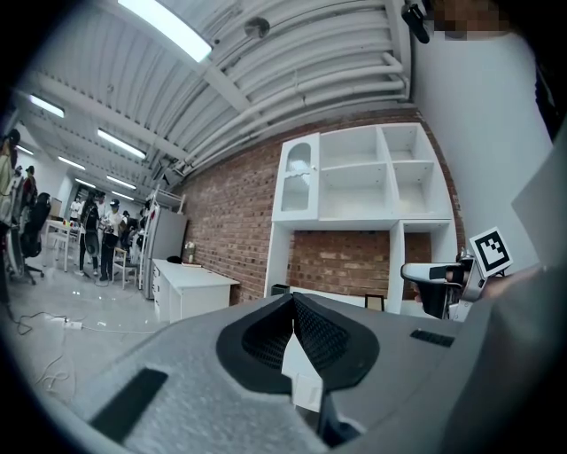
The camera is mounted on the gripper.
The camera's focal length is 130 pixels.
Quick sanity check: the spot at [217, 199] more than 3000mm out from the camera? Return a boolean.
False

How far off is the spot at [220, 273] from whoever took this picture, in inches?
54.9in.

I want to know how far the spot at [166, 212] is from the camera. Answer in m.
1.717m.

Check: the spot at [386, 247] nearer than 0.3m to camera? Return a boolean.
False

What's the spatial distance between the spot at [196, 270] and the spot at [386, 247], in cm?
183.7cm.

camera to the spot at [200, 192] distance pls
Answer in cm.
212.4cm.

